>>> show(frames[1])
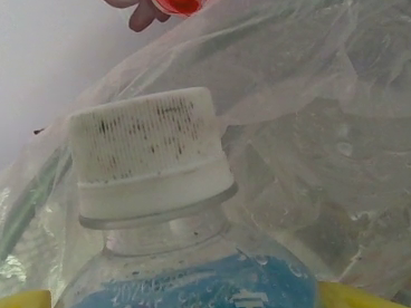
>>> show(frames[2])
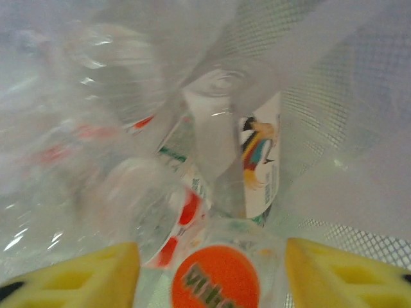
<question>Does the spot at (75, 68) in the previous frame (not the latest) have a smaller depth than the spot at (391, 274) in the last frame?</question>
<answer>no</answer>
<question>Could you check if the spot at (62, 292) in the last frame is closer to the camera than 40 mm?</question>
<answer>no</answer>
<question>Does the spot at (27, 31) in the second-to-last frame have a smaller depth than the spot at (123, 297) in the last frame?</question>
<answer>no</answer>
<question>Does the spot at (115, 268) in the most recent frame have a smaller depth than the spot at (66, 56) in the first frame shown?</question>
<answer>yes</answer>
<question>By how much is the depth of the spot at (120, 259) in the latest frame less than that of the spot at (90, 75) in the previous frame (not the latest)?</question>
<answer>242 mm</answer>
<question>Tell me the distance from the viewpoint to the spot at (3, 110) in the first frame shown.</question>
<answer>331 mm</answer>
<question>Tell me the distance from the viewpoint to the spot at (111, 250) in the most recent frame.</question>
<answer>82 mm</answer>
